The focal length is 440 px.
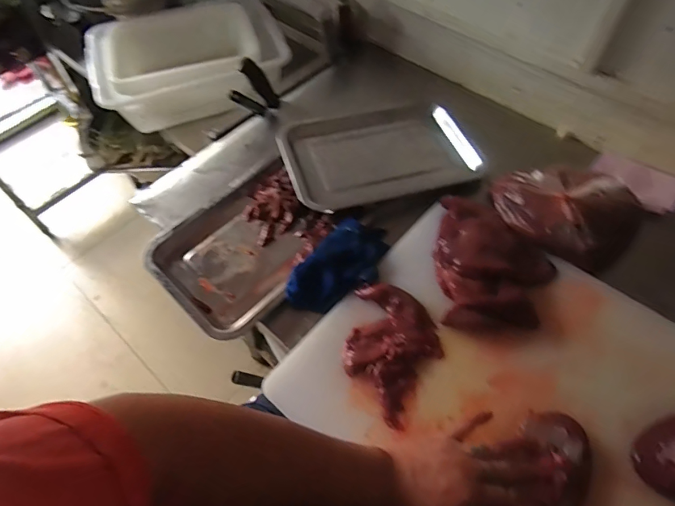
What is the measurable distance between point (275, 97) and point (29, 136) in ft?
4.90

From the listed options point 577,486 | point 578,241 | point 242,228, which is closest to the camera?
point 577,486

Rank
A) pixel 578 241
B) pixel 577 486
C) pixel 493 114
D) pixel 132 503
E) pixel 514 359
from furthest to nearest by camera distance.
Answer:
pixel 493 114 > pixel 578 241 > pixel 514 359 > pixel 577 486 > pixel 132 503

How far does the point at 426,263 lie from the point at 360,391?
0.20 meters

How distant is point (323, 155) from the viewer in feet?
2.45

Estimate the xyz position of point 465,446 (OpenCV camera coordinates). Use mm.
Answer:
(130, 197, 448)

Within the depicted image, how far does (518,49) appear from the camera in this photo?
2.435 ft

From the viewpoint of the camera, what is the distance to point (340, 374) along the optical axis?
53.3 cm

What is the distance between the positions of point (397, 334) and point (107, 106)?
0.69m

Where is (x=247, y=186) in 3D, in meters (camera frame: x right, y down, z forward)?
(-0.144, -0.105, 0.702)

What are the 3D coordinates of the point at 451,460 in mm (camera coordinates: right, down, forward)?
(113, 206, 436)

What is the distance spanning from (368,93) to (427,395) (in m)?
0.69

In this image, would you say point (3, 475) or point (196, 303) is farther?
point (196, 303)

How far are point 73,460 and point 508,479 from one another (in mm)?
377

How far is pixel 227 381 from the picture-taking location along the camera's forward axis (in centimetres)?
109.1

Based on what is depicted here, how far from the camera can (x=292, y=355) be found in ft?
1.79

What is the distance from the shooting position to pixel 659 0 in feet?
1.84

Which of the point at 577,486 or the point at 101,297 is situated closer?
the point at 577,486

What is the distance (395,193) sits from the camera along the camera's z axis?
2.262 feet

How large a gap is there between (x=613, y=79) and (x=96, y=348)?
4.832 feet

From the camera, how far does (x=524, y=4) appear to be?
0.70 meters

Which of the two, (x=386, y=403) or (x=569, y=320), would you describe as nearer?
(x=386, y=403)

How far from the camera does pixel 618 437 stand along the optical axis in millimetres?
486
